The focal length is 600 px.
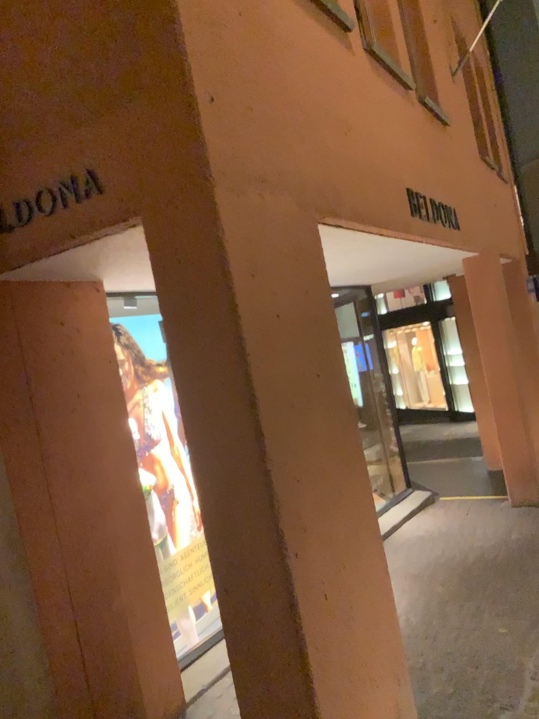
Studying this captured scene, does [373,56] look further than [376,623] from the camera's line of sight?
Yes

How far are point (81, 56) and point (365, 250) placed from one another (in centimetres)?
249

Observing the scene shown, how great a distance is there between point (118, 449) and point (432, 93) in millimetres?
3808

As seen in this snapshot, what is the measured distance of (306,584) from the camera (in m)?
1.89

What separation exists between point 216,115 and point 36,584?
1911mm

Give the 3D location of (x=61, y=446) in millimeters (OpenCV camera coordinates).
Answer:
(-896, 412, 2615)

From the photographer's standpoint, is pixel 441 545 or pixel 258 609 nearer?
pixel 258 609

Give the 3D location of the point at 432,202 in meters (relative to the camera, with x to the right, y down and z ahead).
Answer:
(1.15, -1.05, 4.23)

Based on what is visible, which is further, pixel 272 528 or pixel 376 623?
pixel 376 623

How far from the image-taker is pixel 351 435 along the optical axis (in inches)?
90.4

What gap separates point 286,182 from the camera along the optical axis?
2.24 m

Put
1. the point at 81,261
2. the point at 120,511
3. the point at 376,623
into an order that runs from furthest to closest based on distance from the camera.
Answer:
the point at 120,511 → the point at 81,261 → the point at 376,623

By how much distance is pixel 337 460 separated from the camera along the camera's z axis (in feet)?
7.13

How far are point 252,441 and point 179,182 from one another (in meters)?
0.80

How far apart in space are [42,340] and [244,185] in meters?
1.20

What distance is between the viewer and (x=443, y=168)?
4.72m

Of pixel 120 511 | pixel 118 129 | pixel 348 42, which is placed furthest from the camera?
pixel 348 42

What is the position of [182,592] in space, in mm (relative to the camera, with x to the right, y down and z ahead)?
(-551, 1551, 3877)

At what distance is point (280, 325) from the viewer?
2.00 m

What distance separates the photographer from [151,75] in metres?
1.82

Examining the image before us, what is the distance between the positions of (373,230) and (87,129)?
1.64 m

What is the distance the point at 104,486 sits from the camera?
9.16ft

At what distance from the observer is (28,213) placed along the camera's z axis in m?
2.16
